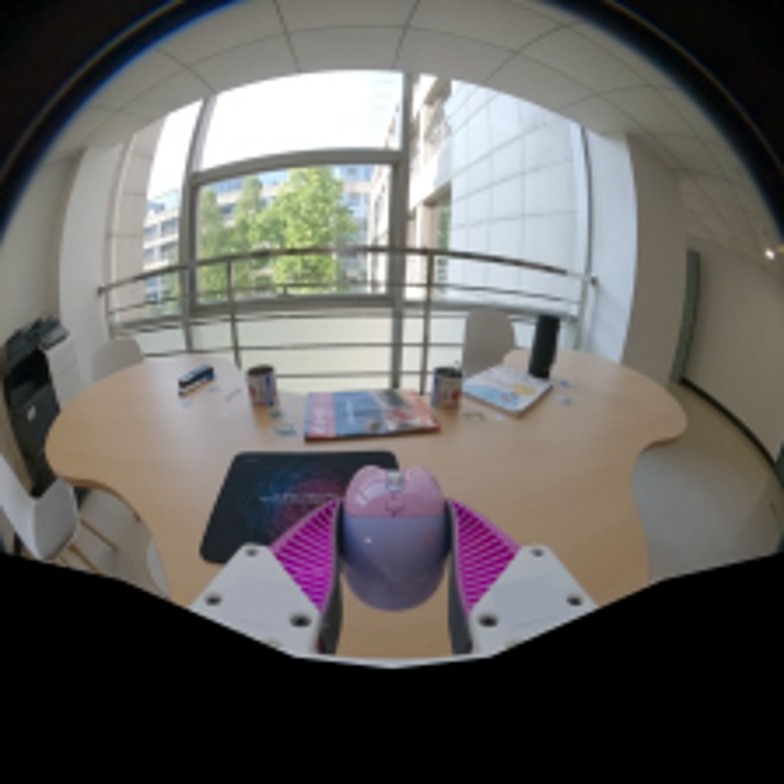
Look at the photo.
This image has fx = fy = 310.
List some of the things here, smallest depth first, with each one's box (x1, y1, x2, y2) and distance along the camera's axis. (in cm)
- black mouse pad: [200, 452, 399, 564]; 42.8 cm
- mug: [245, 364, 276, 410]; 66.3 cm
- magazine: [304, 388, 441, 441]; 68.3 cm
- magazine: [462, 364, 553, 413]; 81.4 cm
- black cylindrical bottle: [528, 315, 560, 378]; 88.0 cm
- white chair: [462, 308, 514, 378]; 166.6 cm

